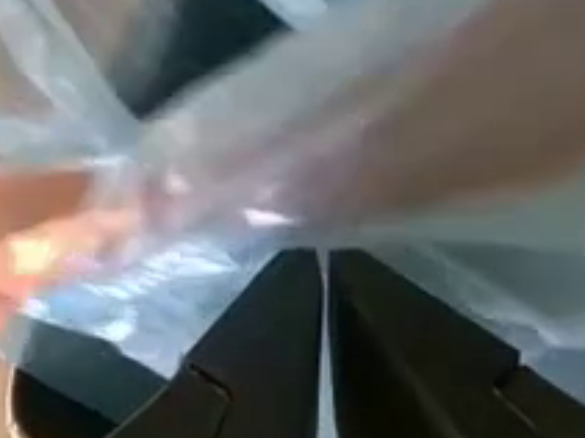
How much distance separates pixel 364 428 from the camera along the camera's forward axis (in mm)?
84

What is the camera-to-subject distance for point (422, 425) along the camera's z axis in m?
0.069

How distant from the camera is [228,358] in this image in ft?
0.250

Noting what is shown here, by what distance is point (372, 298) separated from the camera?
0.297 feet

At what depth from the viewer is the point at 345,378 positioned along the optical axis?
0.089 meters
